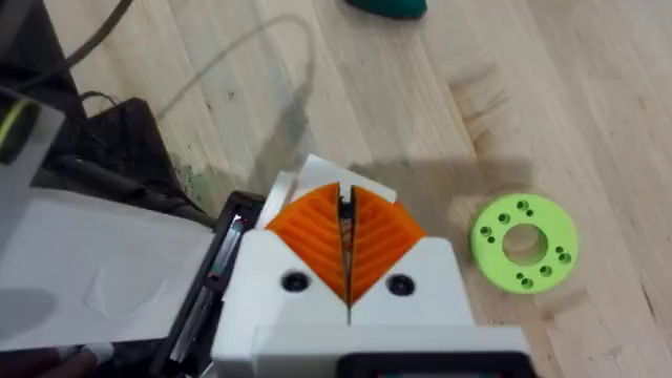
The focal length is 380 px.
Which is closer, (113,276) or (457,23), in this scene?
(113,276)

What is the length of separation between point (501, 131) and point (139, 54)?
0.371 metres

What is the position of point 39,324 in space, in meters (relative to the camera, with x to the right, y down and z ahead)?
(-0.109, 0.051, 0.139)

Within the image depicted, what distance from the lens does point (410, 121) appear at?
362mm

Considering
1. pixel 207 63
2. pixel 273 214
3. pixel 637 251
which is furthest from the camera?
pixel 207 63

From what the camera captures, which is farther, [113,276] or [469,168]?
[469,168]

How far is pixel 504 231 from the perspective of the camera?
0.338m

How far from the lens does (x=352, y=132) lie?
37.0 cm

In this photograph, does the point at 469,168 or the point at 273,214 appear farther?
the point at 469,168

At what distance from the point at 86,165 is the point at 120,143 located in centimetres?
18.3

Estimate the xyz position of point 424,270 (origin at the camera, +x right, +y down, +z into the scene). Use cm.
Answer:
(2.6, 2.7, 11.9)

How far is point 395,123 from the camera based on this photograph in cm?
36.4

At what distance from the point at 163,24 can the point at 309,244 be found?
0.365 metres

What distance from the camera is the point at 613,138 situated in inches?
13.32

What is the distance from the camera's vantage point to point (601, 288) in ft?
1.120

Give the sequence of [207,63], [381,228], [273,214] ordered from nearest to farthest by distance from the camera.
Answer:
[381,228], [273,214], [207,63]

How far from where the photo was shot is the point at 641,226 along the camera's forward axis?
33.6 centimetres

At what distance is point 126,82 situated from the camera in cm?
40.3

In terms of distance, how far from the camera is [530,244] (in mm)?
348

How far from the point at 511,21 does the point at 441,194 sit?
17.0 centimetres

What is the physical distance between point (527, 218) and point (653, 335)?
152mm

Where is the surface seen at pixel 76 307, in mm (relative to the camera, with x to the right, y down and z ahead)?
(-102, 48, 148)

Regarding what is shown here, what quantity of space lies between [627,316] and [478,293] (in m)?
0.128
